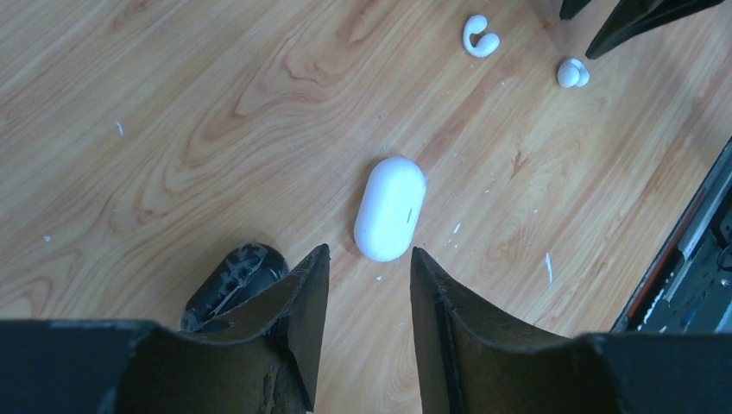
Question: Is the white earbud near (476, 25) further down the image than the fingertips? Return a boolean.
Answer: false

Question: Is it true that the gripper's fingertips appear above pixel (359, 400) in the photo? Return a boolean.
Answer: true

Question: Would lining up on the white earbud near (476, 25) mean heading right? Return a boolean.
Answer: true

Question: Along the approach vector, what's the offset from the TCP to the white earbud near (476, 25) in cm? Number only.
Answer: 18.3

